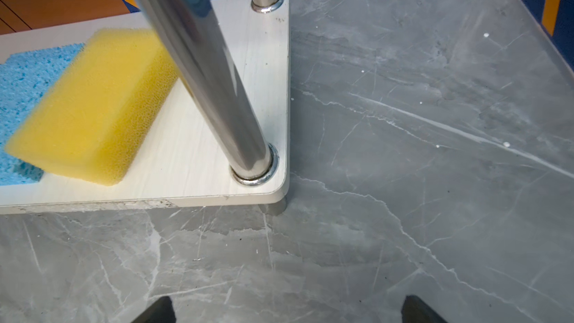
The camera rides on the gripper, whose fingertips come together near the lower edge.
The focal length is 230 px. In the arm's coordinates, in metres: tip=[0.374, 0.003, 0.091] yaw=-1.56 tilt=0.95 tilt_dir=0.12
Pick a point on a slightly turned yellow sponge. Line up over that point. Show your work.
Slightly turned yellow sponge: at (93, 103)
Going straight down, the gripper lands at: (301, 305)
Offset right in the picture: about -0.121 m
Offset up in the picture: about 0.107 m
Picture right, in the arm's axes = (cos(yaw), sin(yaw)) = (cos(-1.56), sin(-1.56)) = (0.011, -1.000)
Picture up, in the arm's axes = (-sin(yaw), cos(yaw)) = (1.000, 0.011)
Move = offset right * picture right + offset up * picture up = -0.121 * (0.011, -1.000) + 0.107 * (1.000, 0.011) = (0.106, 0.122) m
New position = tip + move = (0.374, 0.003) + (0.106, 0.122) = (0.480, 0.125) m
Length of the move = sqrt(0.106^2 + 0.122^2) = 0.162 m
Lined up before moving (within 0.02 m)? 0.162 >= 0.02, so no
